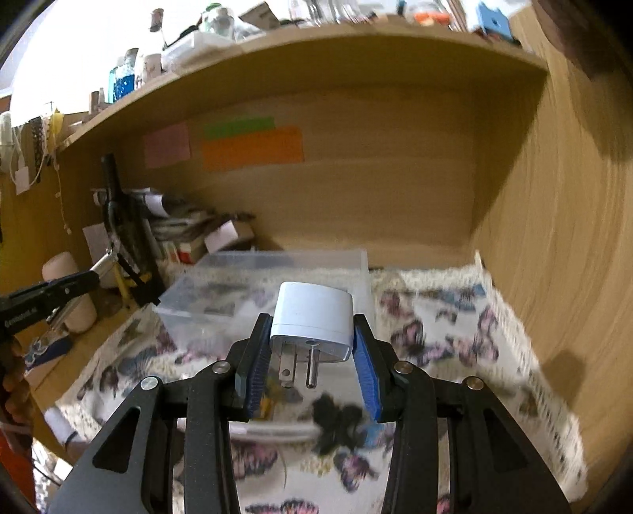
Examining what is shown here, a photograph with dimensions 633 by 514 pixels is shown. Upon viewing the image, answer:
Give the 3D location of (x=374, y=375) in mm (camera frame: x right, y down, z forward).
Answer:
(22, 38, 74)

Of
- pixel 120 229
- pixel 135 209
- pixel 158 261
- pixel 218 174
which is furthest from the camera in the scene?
pixel 218 174

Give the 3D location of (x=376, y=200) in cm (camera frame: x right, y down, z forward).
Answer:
(11.7, -11.1, 41.5)

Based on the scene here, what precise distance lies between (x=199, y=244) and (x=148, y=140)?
0.993 feet

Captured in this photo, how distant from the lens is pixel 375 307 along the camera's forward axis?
1.115 ft

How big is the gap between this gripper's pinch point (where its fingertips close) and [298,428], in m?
0.111

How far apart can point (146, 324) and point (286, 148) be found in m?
0.388

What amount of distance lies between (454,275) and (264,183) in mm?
380

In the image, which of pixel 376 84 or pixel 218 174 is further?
pixel 218 174

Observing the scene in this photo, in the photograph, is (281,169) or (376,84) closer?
(376,84)

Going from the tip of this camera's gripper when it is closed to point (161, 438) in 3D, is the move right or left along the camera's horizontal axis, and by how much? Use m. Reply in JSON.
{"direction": "left", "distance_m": 0.045}

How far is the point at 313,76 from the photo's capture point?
0.265 m

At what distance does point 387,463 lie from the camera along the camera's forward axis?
0.477 ft

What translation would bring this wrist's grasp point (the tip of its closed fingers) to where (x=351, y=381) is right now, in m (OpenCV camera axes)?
(0.042, 0.091, 0.107)

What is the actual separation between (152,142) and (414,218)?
589mm

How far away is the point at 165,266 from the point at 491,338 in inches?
21.79

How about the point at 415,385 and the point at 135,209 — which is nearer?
the point at 415,385

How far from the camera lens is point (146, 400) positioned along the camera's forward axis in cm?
5.5

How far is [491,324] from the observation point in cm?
26.8

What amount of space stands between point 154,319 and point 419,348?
403 mm

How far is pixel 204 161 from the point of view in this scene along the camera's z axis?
434 millimetres

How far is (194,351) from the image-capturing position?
0.280 metres

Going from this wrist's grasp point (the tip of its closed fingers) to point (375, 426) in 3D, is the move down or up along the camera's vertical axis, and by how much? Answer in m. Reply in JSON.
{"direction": "down", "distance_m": 0.117}

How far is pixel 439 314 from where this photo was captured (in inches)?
12.16

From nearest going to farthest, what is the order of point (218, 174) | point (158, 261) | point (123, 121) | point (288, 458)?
point (288, 458) → point (123, 121) → point (158, 261) → point (218, 174)

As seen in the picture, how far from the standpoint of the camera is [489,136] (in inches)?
10.58

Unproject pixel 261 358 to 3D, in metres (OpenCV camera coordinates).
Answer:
(-0.019, 0.036, 0.086)
